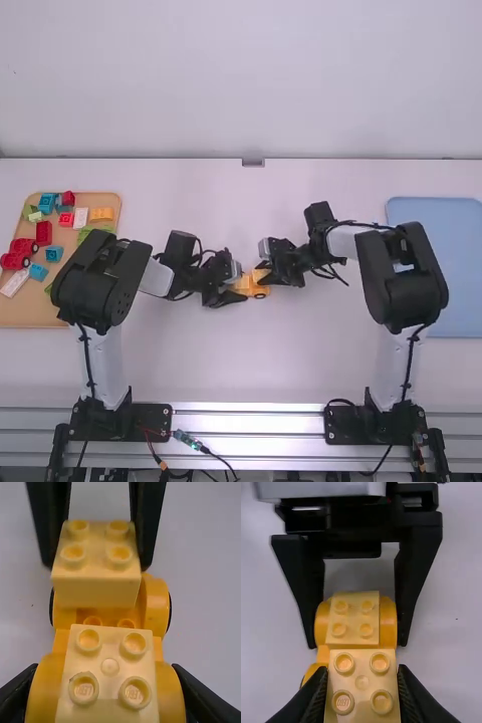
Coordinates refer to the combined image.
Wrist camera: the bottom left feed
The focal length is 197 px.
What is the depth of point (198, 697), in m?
0.064
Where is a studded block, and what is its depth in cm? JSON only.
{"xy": [110, 669], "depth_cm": 6.6}
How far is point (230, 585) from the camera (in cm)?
14.3
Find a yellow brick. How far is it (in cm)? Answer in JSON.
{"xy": [110, 655], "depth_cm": 6.8}
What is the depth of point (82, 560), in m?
0.071
